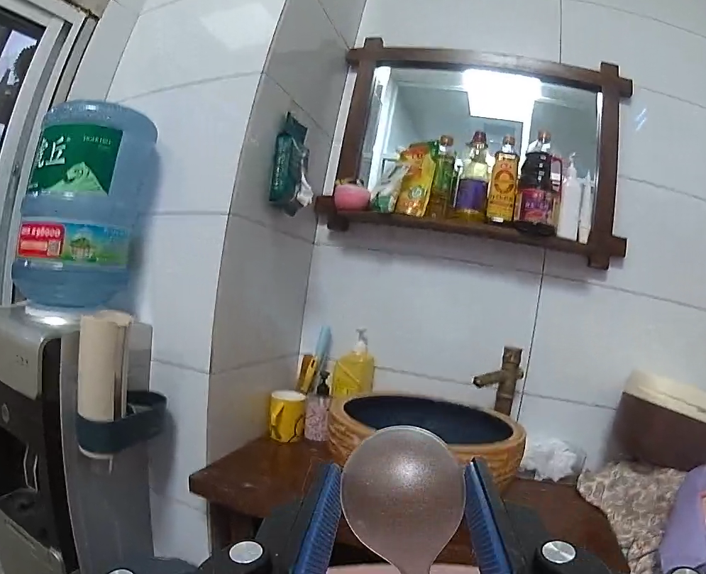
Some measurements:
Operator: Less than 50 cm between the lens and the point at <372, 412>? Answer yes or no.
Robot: No
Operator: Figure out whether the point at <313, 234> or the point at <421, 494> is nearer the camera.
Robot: The point at <421, 494>
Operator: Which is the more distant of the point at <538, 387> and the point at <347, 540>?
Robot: The point at <538, 387>
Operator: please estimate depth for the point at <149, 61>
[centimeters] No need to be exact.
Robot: 90 cm
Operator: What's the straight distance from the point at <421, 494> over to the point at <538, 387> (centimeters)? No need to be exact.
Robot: 99 cm
